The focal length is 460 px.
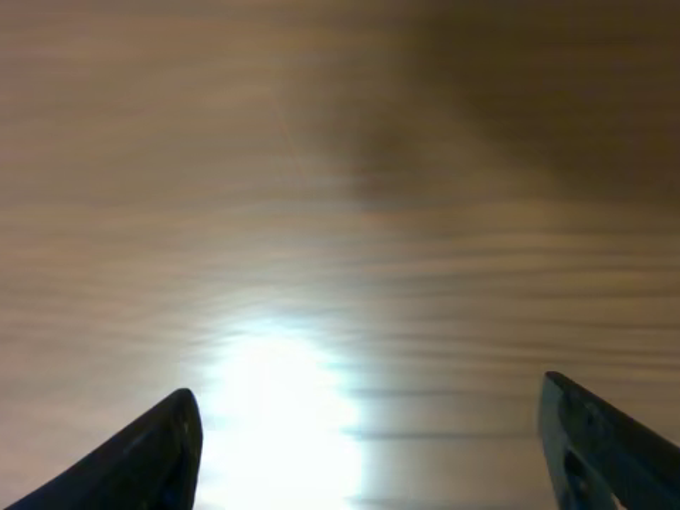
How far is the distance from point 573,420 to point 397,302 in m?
0.09

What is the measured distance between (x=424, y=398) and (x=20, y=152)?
0.17m

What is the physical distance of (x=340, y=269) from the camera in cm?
16.0

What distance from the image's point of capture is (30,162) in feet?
0.55

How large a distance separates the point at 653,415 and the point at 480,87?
0.13 m

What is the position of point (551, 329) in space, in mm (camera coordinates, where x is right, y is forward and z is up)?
(73, 154, -25)

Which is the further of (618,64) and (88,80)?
(88,80)

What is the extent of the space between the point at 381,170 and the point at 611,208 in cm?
7.5

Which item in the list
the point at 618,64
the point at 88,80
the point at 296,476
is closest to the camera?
the point at 618,64

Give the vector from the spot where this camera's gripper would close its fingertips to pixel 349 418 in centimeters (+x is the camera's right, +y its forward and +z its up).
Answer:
(0.0, 7.7, -2.7)

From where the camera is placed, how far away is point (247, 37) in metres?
0.15

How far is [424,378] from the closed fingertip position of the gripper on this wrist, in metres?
0.08

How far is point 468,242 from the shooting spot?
152mm

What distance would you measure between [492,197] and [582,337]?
0.06 metres

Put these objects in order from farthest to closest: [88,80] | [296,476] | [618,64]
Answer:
[296,476] → [88,80] → [618,64]

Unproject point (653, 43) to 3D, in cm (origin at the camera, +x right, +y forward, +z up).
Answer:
(9.4, 13.2, 6.3)

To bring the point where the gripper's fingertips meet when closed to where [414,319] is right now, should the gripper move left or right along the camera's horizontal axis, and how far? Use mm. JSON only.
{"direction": "right", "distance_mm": 23}

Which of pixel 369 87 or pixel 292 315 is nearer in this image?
pixel 369 87

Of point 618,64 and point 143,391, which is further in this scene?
point 143,391

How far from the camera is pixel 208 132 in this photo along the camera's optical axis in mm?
157

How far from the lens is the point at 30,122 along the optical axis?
16.5cm

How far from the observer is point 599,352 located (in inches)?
6.04

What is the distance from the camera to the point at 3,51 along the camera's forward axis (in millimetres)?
161

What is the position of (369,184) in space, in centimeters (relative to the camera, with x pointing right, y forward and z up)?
(1.0, 15.3, 2.3)

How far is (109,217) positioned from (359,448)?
4.95 inches

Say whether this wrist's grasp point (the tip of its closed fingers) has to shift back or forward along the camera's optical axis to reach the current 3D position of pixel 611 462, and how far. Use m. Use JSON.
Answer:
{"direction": "back", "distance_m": 0.028}

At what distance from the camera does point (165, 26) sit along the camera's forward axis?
0.15 meters
